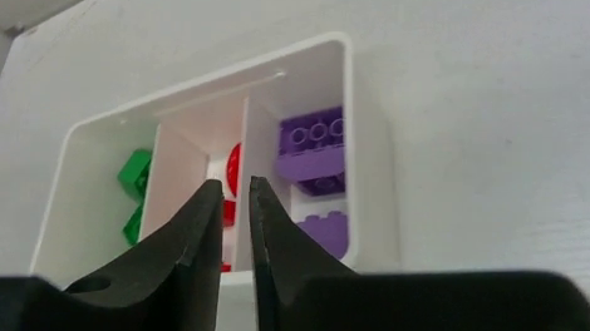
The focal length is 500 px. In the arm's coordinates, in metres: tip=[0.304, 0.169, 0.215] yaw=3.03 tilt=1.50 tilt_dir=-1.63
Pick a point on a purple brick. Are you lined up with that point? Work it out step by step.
Purple brick: pixel (310, 159)
Going straight down, the gripper lands at: (442, 317)
Error right in the picture ≈ -0.054 m
Error up in the picture ≈ 0.103 m
Picture right, in the arm's axes = (cos(yaw), sin(yaw)) = (cos(3.03), sin(3.03)) = (-0.994, 0.111)
Picture up, in the arm's axes = (-sin(yaw), cos(yaw)) = (-0.111, -0.994)
Move = error right × picture right + error up × picture up = -0.054 × (-0.994, 0.111) + 0.103 × (-0.111, -0.994) = (0.042, -0.108) m
Goal = tip + move = (0.304, 0.169) + (0.042, -0.108) = (0.346, 0.061) m
Length of the move = √(0.042² + (-0.108)²) = 0.116 m
Lined up (within 0.02 m)? 0.116 ≥ 0.02, so no
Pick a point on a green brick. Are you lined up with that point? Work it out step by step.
Green brick: pixel (132, 177)
Going straight down, the gripper lands at: (442, 317)
Error right in the picture ≈ -0.218 m
Error up in the picture ≈ 0.137 m
Picture right, in the arm's axes = (cos(yaw), sin(yaw)) = (cos(3.03), sin(3.03)) = (-0.994, 0.111)
Picture up, in the arm's axes = (-sin(yaw), cos(yaw)) = (-0.111, -0.994)
Move = error right × picture right + error up × picture up = -0.218 × (-0.994, 0.111) + 0.137 × (-0.111, -0.994) = (0.201, -0.160) m
Goal = tip + move = (0.304, 0.169) + (0.201, -0.160) = (0.505, 0.009) m
Length of the move = √(0.201² + (-0.160)²) = 0.257 m
Lined up (within 0.02 m)? 0.257 ≥ 0.02, so no
